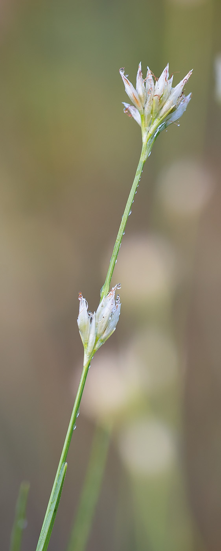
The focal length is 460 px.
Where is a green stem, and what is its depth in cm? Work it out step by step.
Location: (123, 222)
Edge pixels: (101, 299), (145, 144)
Span in pixels = √((145 − 101)² + (299 − 144)²) = 161 px
True span ≈ 1.5 cm
Distance from the camera = focal length × true span ÷ span in pixels = 460 × 1.5 ÷ 161 = 4.3 cm
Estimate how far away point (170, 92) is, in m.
0.052
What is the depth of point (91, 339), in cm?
4.7
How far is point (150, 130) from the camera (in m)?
0.052
